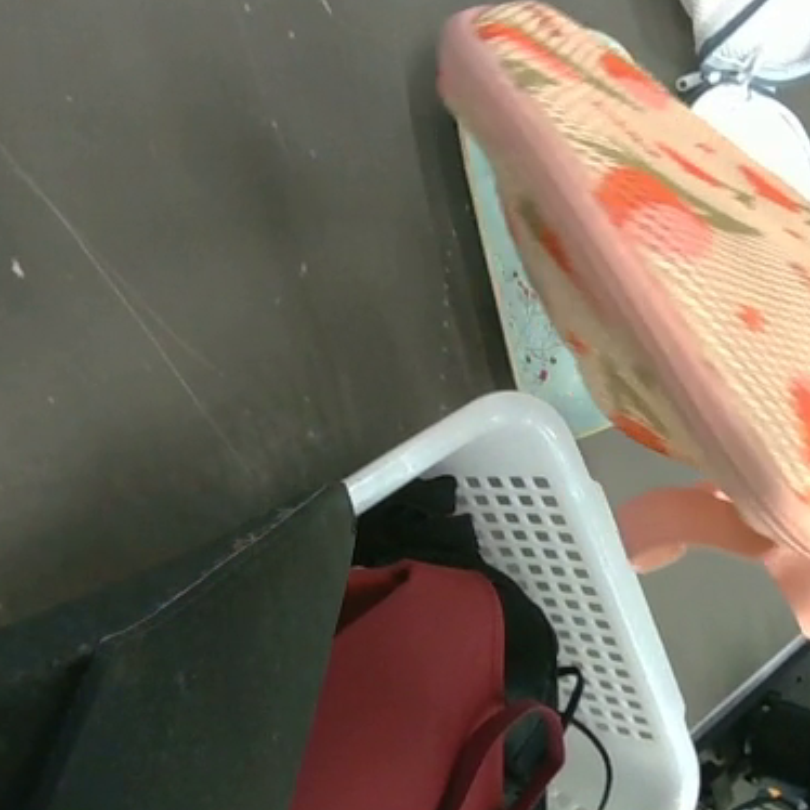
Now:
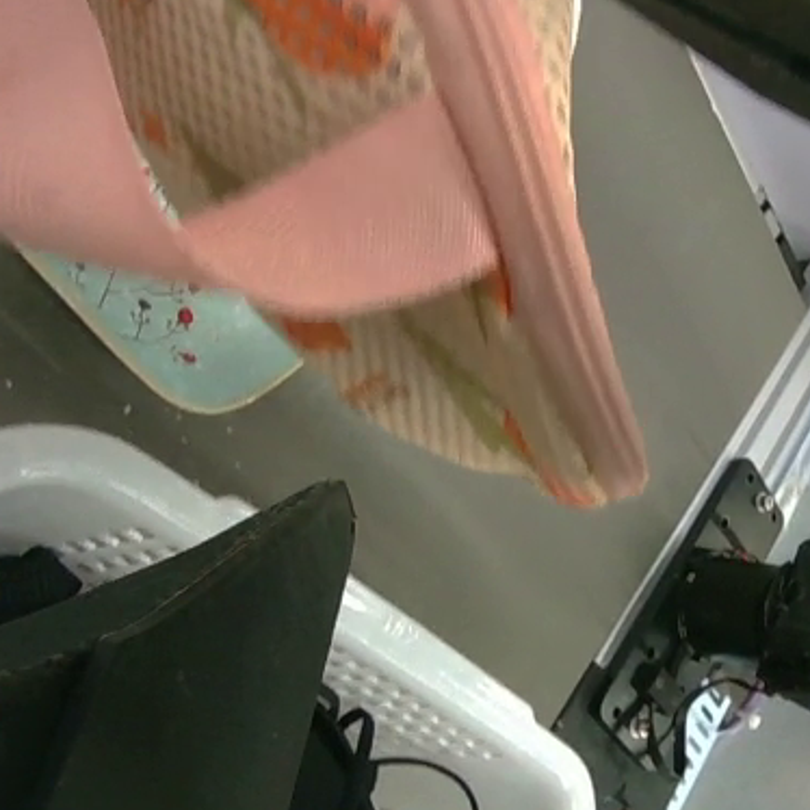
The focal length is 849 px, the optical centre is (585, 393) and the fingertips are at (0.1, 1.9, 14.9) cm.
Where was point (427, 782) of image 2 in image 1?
[581, 747]
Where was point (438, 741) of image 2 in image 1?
[606, 715]
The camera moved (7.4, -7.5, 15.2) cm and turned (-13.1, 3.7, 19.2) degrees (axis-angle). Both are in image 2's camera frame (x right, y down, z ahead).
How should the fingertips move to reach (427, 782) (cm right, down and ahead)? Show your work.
Match in image 1: (581, 747)
Lens distortion: small
With the camera's turn undone = (581, 747) rotated by (13.1, -3.7, -19.2) degrees = (607, 530)
Disparity in y = 530 - 782 = -252 px
Pixels from centre = 530 - 393 = 137 px
Depth = (focal length × move down - pixels from centre × move ahead) / disparity = (849 × (-7.5) - 137 × 15.2) / (-252) = (-6367.5 - 2082.4) / (-252) = -8449.9 / (-252) = 33.5 cm
Right of the camera ≈ -6.3 cm
Down from the camera ≈ 15.5 cm
From the fingertips = (right, down, depth) - fingertips = (-6.3, 15.5, 33.5) - (0.1, 1.9, 14.9) = (-6.4, 13.6, 18.6) cm
Between the fingers? no
